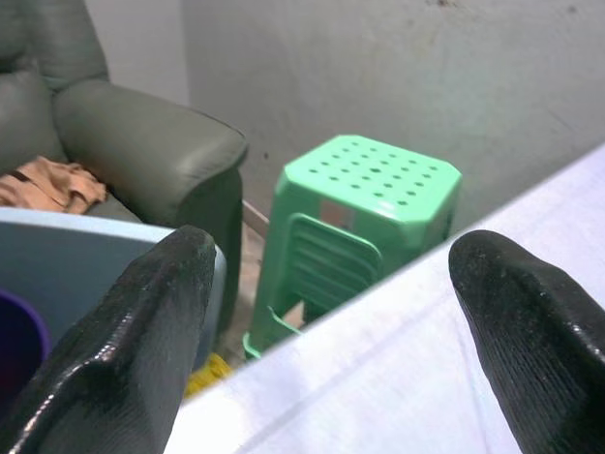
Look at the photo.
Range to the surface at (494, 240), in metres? 0.091 m.
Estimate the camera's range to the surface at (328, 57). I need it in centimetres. Somewhere near 94.0 cm.
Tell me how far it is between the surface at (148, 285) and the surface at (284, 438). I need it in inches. Around 3.9 in, point to point.
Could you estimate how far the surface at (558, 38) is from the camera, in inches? Somewhere near 24.7 in.
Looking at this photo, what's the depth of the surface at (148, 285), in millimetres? Its depth is about 68 mm.
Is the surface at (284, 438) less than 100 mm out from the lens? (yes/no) no
